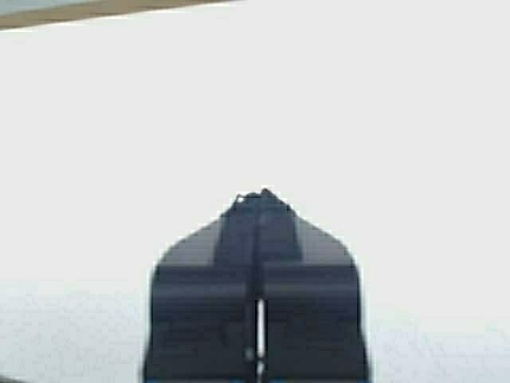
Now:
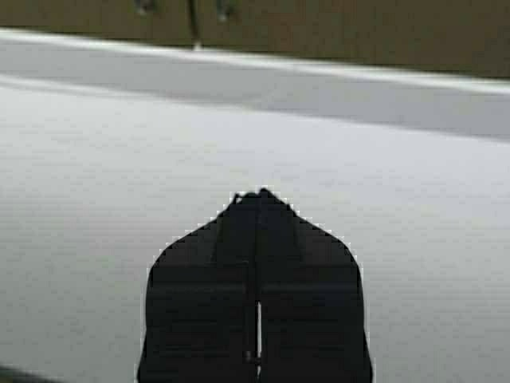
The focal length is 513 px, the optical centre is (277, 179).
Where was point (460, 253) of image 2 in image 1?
out of view
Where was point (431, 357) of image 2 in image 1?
out of view
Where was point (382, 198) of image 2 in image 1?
[467, 148]
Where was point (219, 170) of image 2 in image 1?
[268, 145]
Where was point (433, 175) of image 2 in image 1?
out of view
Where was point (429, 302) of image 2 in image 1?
out of view
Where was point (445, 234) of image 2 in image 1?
out of view
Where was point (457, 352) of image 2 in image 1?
out of view
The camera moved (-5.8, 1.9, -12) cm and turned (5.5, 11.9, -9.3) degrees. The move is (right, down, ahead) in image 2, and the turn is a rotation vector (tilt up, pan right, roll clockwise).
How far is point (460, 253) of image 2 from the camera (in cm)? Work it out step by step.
Match in image 1: out of view, so can't triangulate
Depth by eye: about 64.4 cm
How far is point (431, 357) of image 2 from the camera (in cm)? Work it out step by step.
Match in image 1: out of view, so can't triangulate
Depth by eye: about 54.7 cm
